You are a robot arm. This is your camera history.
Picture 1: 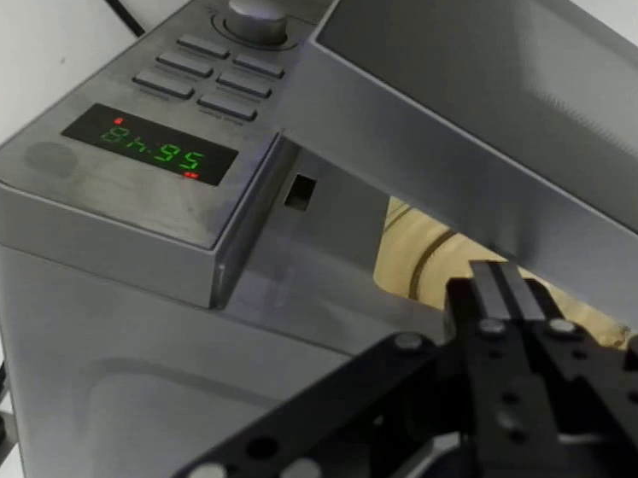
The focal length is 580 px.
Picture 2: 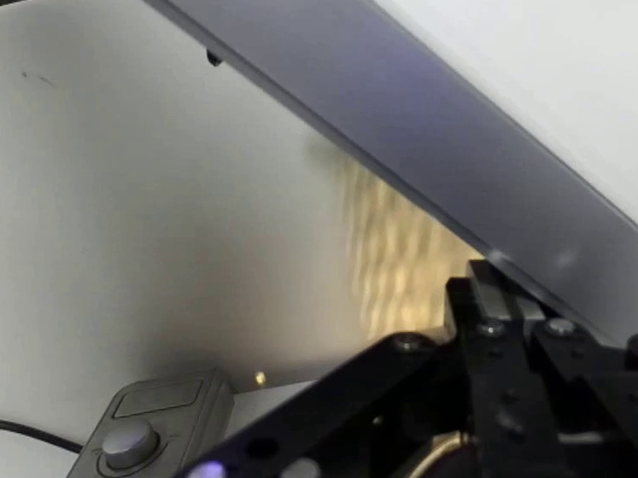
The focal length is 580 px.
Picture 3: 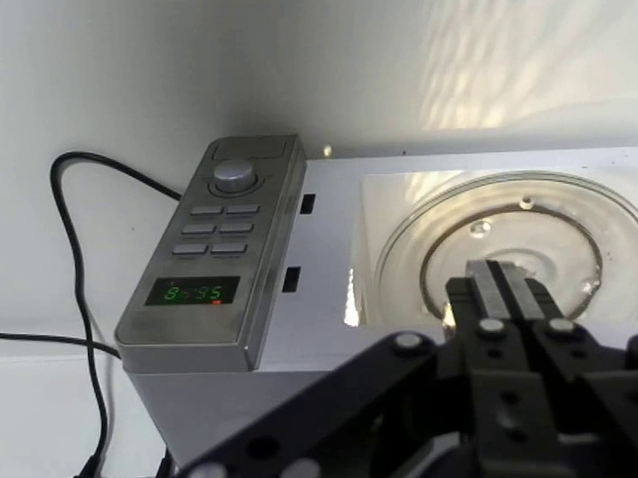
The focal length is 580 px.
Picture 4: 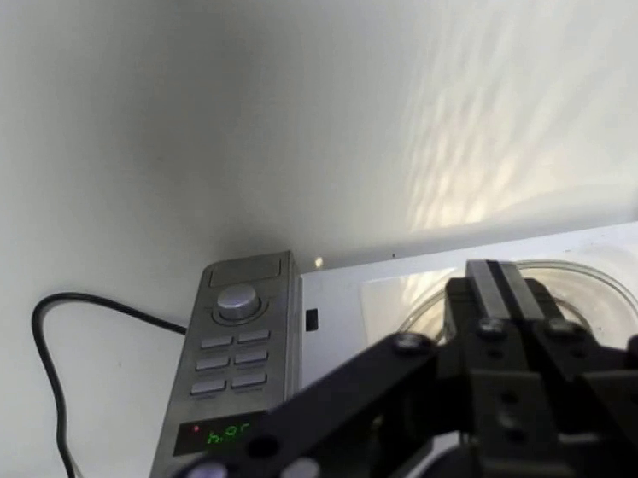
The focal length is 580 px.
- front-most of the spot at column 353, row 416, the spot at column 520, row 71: The spot at column 353, row 416.
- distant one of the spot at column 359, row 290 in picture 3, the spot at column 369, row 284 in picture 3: The spot at column 369, row 284 in picture 3.
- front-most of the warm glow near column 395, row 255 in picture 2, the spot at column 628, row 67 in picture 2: The spot at column 628, row 67 in picture 2.
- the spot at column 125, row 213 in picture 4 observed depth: 0.526 metres.
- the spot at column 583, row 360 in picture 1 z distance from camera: 0.111 metres.
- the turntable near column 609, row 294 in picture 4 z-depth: 0.527 metres.
